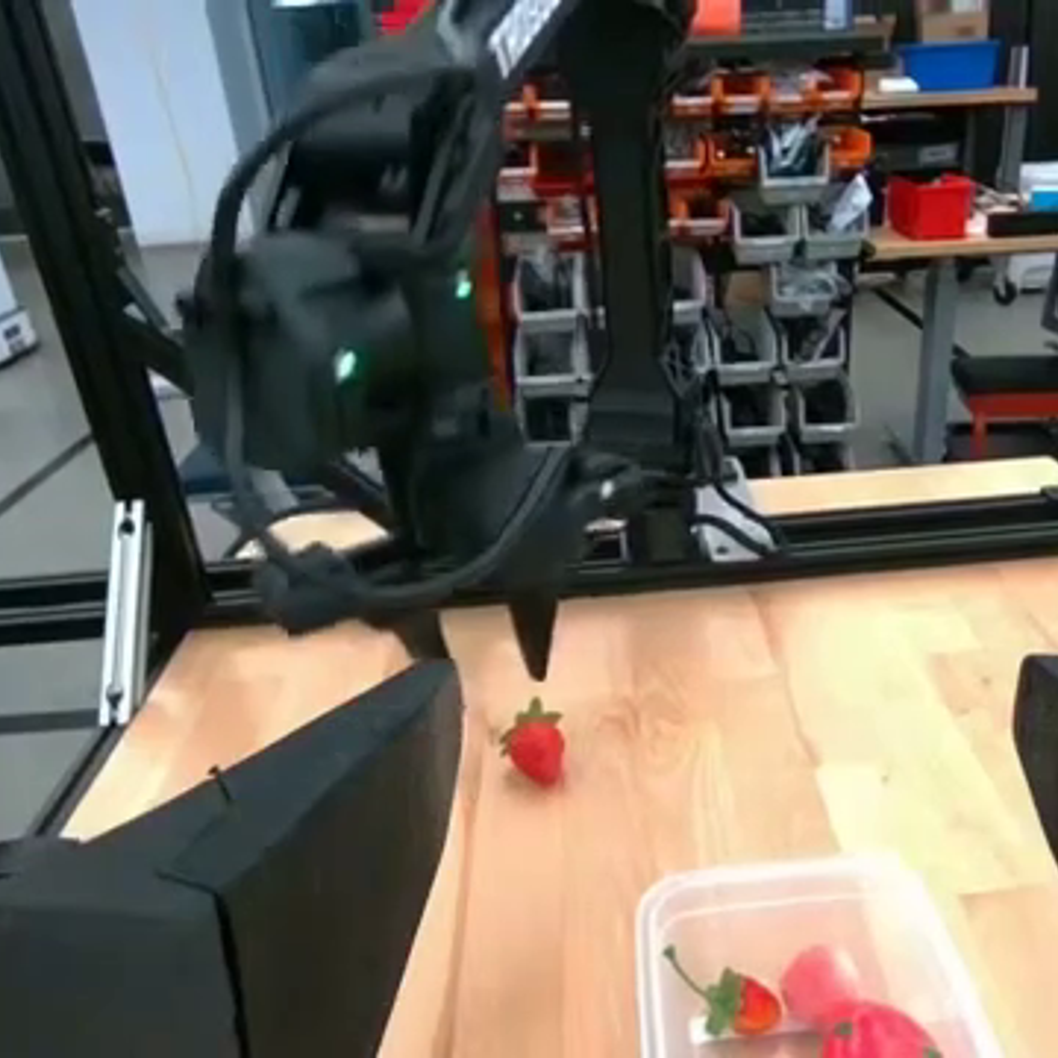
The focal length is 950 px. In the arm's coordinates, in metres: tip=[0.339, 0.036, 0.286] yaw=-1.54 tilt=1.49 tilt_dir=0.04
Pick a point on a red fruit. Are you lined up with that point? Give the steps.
Red fruit: pixel (821, 983)
Going straight down, the gripper lands: below the picture
Error right in the picture ~ 0.041 m
Error up in the picture ~ 0.181 m
Picture right, in the arm's axes = (cos(yaw), sin(yaw)) = (cos(-1.54), sin(-1.54)) = (0.031, -1.000)
Picture up, in the arm's axes = (-sin(yaw), cos(yaw)) = (1.000, 0.031)
Move = error right * picture right + error up * picture up = 0.041 * (0.031, -1.000) + 0.181 * (1.000, 0.031) = (0.182, -0.035) m
Target = tip + move = (0.339, 0.036) + (0.182, -0.035) = (0.521, 0.001) m
Distance to move = sqrt(0.182**2 + (-0.035)**2) = 0.185 m
Lined up (within 0.02 m)? 0.185 >= 0.02, so no
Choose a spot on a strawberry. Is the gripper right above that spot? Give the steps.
Strawberry: pixel (533, 739)
Going straight down, the gripper lands: below the picture
Error right in the picture ~ -0.093 m
Error up in the picture ~ 0.338 m
Picture right, in the arm's axes = (cos(yaw), sin(yaw)) = (cos(-1.54), sin(-1.54)) = (0.031, -1.000)
Picture up, in the arm's axes = (-sin(yaw), cos(yaw)) = (1.000, 0.031)
Move = error right * picture right + error up * picture up = -0.093 * (0.031, -1.000) + 0.338 * (1.000, 0.031) = (0.335, 0.103) m
Target = tip + move = (0.339, 0.036) + (0.335, 0.103) = (0.674, 0.139) m
Distance to move = sqrt(0.335**2 + 0.103**2) = 0.350 m
Lined up (within 0.02 m)? 0.350 >= 0.02, so no
